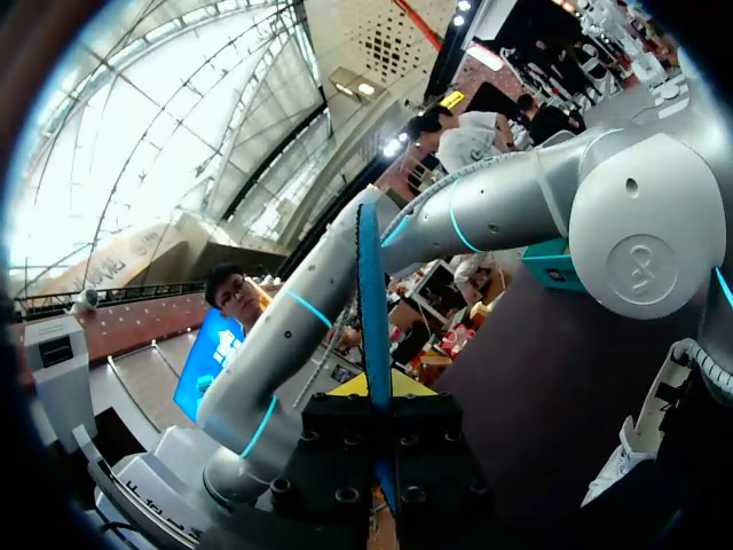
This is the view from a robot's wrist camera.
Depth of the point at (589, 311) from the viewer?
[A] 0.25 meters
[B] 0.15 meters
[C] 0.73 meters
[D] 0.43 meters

D

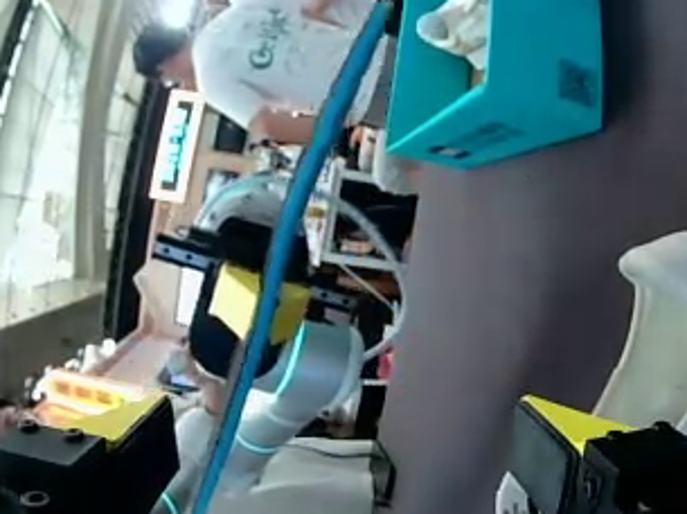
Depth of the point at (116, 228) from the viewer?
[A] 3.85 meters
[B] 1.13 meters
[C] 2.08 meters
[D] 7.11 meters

D

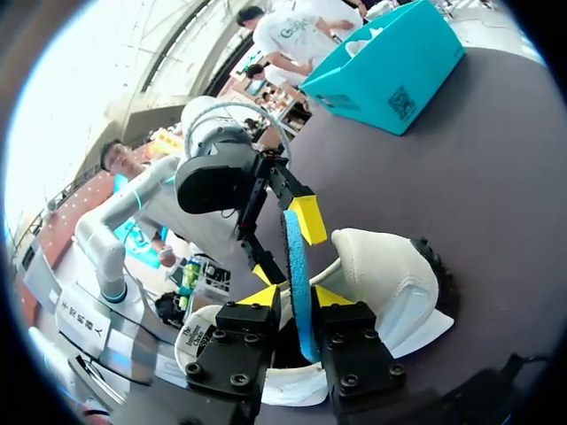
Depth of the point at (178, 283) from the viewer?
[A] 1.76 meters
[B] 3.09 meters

A

